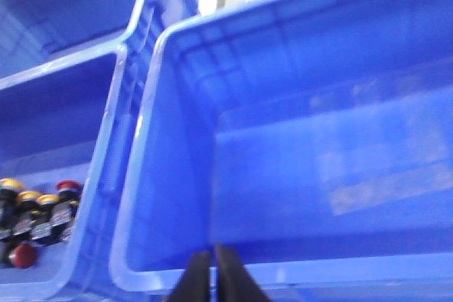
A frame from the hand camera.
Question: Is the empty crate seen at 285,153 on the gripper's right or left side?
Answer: right

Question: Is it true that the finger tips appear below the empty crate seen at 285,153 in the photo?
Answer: yes

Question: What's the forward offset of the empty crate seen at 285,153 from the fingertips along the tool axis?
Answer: 36.1cm

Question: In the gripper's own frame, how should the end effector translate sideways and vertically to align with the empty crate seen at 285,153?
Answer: right: 10.1cm, then down: 7.2cm

